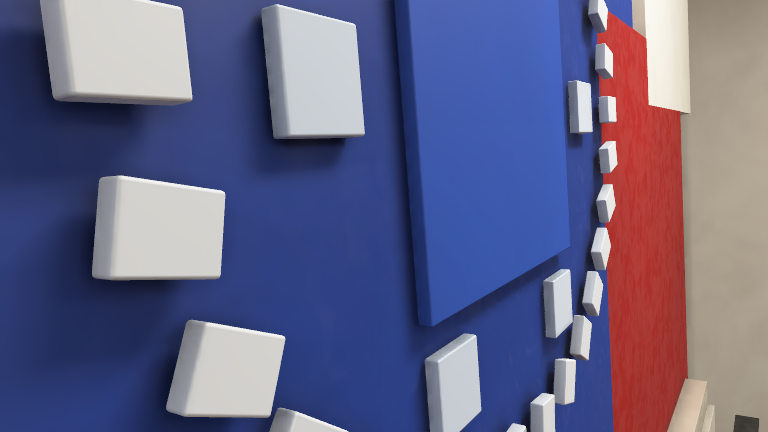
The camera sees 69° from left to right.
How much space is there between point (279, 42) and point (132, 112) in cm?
8.9

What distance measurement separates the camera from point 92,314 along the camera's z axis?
0.750 feet

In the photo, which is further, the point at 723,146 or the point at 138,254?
the point at 723,146

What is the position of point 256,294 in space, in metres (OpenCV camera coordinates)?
(-0.068, 0.042, 0.301)

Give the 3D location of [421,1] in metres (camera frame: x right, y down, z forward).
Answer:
(0.028, -0.159, 0.418)

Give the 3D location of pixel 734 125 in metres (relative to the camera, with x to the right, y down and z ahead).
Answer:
(1.735, -0.448, 2.792)

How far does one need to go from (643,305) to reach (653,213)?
0.239 meters

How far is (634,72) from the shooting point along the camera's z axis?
114.9 cm

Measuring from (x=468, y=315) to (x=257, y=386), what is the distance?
0.909ft

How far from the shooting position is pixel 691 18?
2837 mm

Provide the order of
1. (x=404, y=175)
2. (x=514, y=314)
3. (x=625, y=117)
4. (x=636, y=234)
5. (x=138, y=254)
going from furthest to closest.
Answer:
(x=636, y=234), (x=625, y=117), (x=514, y=314), (x=404, y=175), (x=138, y=254)

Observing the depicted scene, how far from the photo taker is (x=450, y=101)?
1.490 ft

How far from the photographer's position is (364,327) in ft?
1.248

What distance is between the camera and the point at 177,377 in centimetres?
24.6

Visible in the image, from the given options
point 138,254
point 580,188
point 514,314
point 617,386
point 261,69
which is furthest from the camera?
point 617,386

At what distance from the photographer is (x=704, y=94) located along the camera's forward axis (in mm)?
2847

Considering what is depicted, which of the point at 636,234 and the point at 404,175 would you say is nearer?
the point at 404,175

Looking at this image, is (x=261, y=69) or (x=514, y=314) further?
(x=514, y=314)

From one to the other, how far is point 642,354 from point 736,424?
73.6cm

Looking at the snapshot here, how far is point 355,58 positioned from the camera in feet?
1.150

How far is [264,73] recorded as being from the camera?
1.010ft

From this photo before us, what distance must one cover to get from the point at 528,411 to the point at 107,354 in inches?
20.15

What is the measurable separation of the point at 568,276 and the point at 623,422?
1.585 ft
